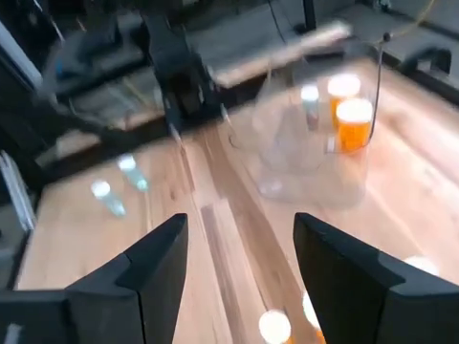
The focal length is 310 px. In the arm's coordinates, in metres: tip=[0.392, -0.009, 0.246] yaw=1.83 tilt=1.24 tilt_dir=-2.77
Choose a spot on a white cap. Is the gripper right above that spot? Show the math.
White cap: pixel (273, 324)
Where the gripper would land: below the image
Gap right in the image: about -0.023 m
Gap up in the image: about 0.044 m
Image right, in the arm's axes = (cos(yaw), sin(yaw)) = (cos(1.83), sin(1.83)) = (-0.256, 0.967)
Image up, in the arm's axes = (-sin(yaw), cos(yaw)) = (-0.967, -0.256)
Move = gap right * image right + gap up * image up = -0.023 * (-0.256, 0.967) + 0.044 * (-0.967, -0.256) = (-0.037, -0.034) m
New position = tip + move = (0.392, -0.009) + (-0.037, -0.034) = (0.355, -0.043) m
Length of the move = sqrt((-0.037)^2 + (-0.034)^2) = 0.050 m
Lined up (within 0.02 m)? 0.050 >= 0.02, so no
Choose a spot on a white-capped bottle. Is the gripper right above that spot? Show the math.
White-capped bottle: pixel (127, 165)
Where the gripper would land: below the image
Gap right in the image: about -0.227 m
Gap up in the image: about 0.326 m
Image right, in the arm's axes = (cos(yaw), sin(yaw)) = (cos(1.83), sin(1.83)) = (-0.256, 0.967)
Image up, in the arm's axes = (-sin(yaw), cos(yaw)) = (-0.967, -0.256)
Move = gap right * image right + gap up * image up = -0.227 * (-0.256, 0.967) + 0.326 * (-0.967, -0.256) = (-0.257, -0.303) m
New position = tip + move = (0.392, -0.009) + (-0.257, -0.303) = (0.135, -0.312) m
Length of the move = sqrt((-0.257)^2 + (-0.303)^2) = 0.397 m
Lined up (within 0.02 m)? 0.397 >= 0.02, so no
